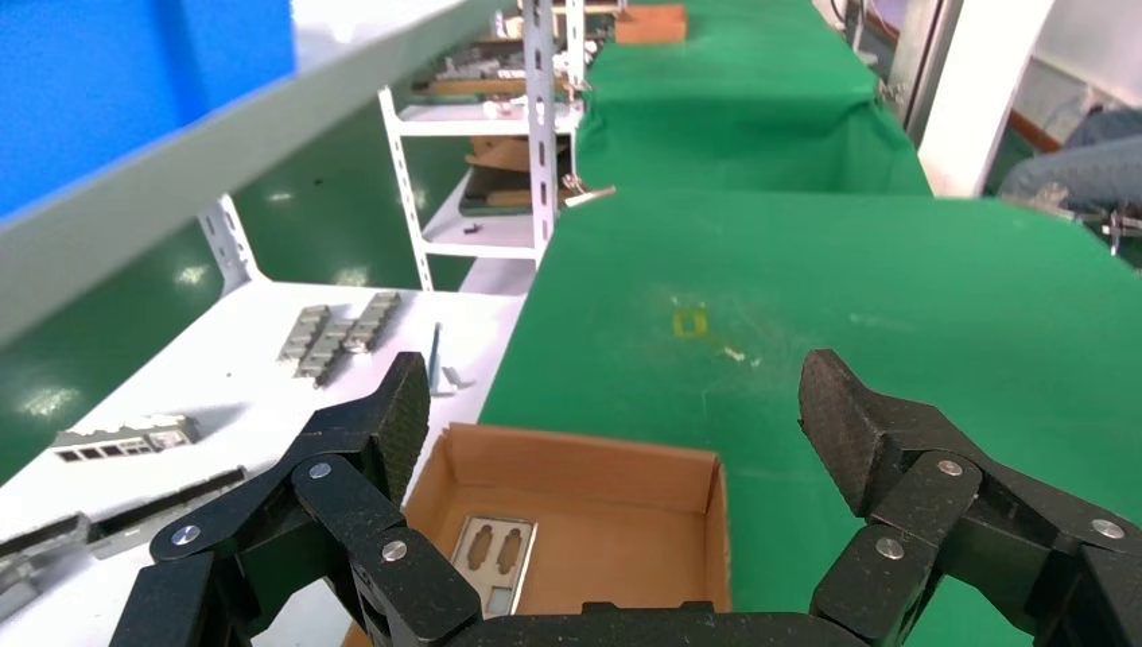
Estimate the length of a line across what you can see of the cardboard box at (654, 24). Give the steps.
Physical size ~ 17.8 cm
Edge pixels: (616, 24), (686, 24)
Apparent size = 686 - 616 = 70 px
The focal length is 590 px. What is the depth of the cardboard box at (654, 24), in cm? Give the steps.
Depth = focal length * physical size / apparent size = 590 * 17.8 / 70 = 150.0 cm
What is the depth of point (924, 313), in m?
0.548
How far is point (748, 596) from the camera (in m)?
0.345
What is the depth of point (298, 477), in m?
0.106
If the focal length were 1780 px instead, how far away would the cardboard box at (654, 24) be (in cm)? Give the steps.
Depth = focal length * physical size / apparent size = 1780 * 17.8 / 70 = 452.6 cm
